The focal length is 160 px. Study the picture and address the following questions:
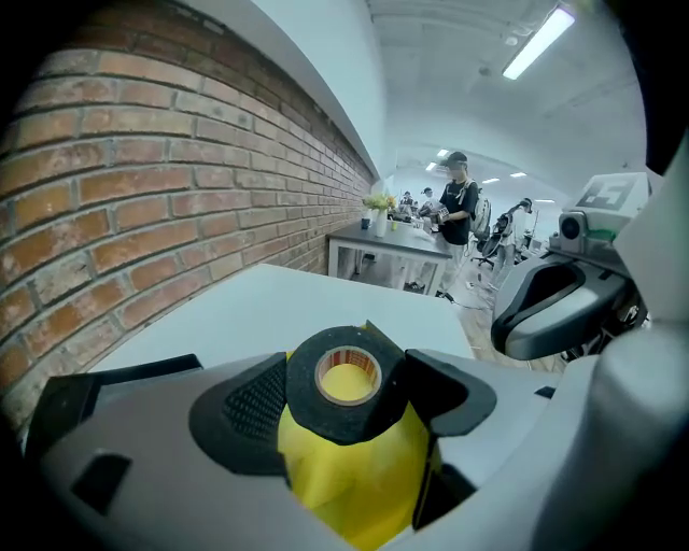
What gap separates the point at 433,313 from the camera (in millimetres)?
338

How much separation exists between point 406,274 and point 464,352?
2.347 meters

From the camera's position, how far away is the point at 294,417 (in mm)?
65

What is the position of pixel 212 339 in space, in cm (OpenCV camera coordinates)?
(-22.7, 11.1, 22.2)

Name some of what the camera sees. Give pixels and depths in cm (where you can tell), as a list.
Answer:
- yellow box (361, 491)
- roll (345, 381): 18.8 cm

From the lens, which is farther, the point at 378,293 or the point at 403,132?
the point at 403,132

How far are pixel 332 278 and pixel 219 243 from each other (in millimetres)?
322

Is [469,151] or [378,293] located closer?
[378,293]

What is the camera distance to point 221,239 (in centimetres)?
36.3

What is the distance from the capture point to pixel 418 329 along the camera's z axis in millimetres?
290

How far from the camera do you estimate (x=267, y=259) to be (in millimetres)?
558

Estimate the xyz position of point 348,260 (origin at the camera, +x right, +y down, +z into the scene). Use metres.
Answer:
(0.034, -0.159, 1.841)

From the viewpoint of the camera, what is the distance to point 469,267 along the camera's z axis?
3.119 metres

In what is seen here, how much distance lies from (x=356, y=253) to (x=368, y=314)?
192.3 cm

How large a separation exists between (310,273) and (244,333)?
0.858 ft

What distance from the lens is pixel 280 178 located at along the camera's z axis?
52.7 cm

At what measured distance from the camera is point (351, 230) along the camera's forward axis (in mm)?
1229

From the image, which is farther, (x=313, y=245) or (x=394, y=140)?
(x=394, y=140)
